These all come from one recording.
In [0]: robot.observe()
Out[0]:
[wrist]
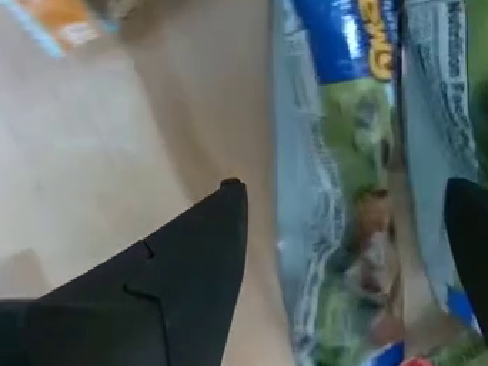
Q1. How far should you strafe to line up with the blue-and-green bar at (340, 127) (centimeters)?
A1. left by 0.5

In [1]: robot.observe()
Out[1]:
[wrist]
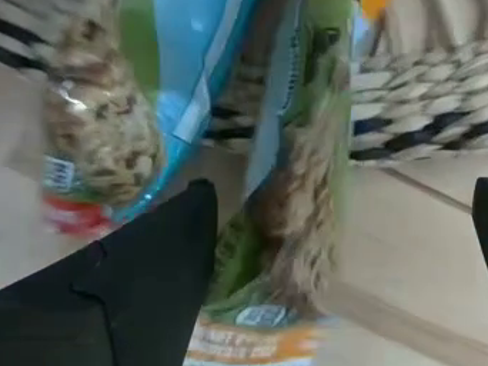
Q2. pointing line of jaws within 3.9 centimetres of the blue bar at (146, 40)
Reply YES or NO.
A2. NO

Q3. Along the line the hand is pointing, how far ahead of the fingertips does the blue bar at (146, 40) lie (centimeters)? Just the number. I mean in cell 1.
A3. 0.8

